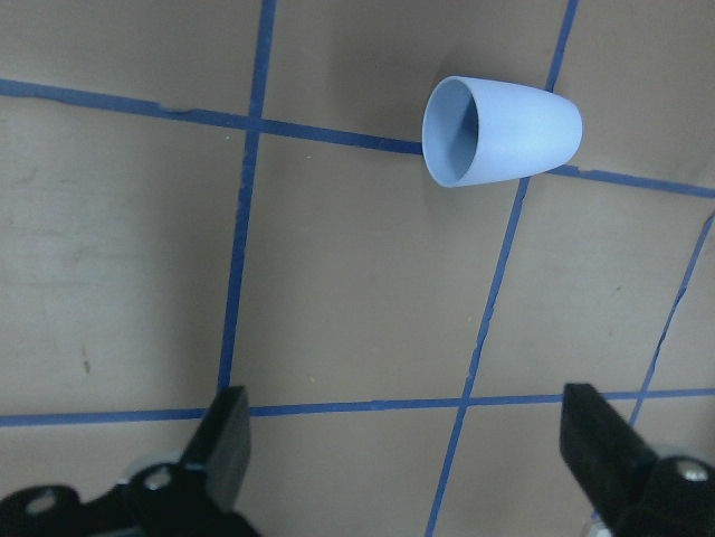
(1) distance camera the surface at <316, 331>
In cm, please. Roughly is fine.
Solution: 45 centimetres.
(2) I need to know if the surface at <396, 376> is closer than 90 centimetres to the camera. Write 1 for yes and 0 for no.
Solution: 1
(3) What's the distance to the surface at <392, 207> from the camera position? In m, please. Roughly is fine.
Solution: 0.43 metres.
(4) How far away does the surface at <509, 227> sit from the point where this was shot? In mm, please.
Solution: 475 millimetres.
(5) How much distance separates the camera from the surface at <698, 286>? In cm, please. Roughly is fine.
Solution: 59 centimetres.
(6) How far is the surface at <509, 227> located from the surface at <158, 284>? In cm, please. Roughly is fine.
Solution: 30 centimetres.
